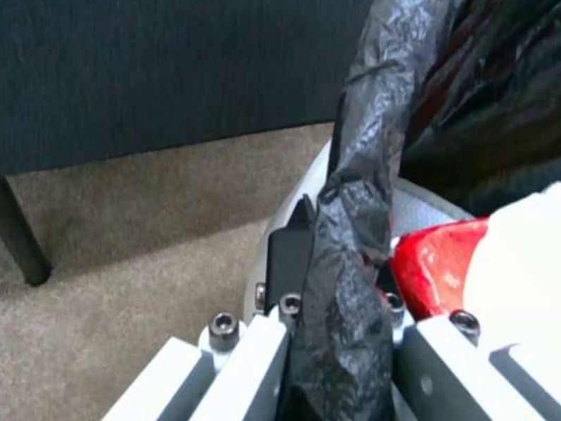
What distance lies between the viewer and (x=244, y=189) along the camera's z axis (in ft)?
1.753

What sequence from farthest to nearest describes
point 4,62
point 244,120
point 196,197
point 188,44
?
point 196,197, point 244,120, point 188,44, point 4,62

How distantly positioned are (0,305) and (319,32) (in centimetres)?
40.2

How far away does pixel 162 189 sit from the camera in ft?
1.623

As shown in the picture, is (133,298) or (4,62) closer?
(4,62)

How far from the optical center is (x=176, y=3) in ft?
0.713

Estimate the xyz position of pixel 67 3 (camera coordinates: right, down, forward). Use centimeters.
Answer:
(-11.8, -8.6, 19.2)

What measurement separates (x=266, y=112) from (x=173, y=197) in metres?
0.229

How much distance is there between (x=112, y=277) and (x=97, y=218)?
0.217ft

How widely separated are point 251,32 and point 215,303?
0.923ft

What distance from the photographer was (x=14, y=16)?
7.32 inches

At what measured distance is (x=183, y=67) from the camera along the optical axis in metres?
0.251

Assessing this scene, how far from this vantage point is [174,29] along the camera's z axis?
0.749 ft

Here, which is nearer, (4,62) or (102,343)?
(4,62)

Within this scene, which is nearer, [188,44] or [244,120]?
[188,44]

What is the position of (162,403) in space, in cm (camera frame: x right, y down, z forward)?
(-2.5, 3.0, 7.1)

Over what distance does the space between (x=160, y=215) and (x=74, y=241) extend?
0.105m

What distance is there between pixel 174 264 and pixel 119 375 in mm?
119

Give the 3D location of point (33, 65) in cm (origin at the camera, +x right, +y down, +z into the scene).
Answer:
(-14.7, -6.4, 20.6)

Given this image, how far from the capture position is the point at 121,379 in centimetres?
38.8

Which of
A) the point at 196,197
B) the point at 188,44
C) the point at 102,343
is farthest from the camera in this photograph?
the point at 196,197

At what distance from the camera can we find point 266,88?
11.83 inches

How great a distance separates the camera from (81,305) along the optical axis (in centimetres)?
40.5
